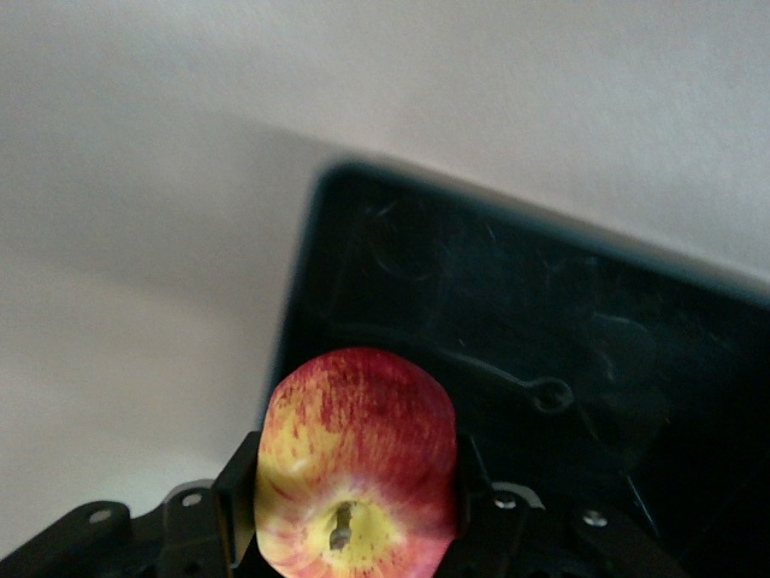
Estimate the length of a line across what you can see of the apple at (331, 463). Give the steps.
Real size ≈ 5.8 cm
Endpoints: (258, 463), (456, 463)
Apparent size = 456 - 258 = 198 px
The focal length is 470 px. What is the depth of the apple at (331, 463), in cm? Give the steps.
Depth = focal length × real size / apparent size = 470 × 5.8 / 198 = 13.8 cm
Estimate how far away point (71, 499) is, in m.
0.384
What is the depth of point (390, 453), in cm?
12.9
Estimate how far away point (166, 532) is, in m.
0.102
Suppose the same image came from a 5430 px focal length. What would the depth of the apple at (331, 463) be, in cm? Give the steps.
Depth = focal length × real size / apparent size = 5430 × 5.8 / 198 = 159.1 cm
